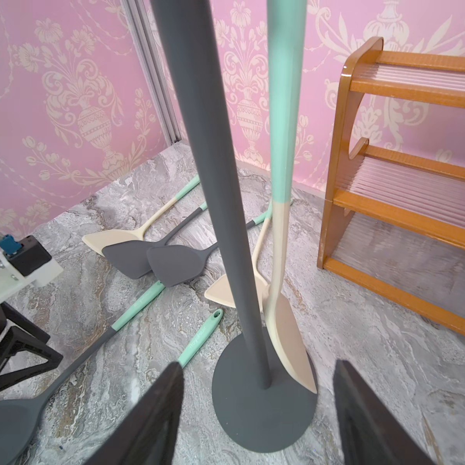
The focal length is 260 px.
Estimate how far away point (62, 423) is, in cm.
33.8
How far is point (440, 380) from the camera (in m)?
0.337
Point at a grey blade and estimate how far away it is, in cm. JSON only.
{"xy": [176, 262], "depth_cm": 46.7}
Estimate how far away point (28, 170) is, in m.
0.600
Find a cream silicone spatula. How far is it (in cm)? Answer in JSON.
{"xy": [290, 33], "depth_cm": 8.7}
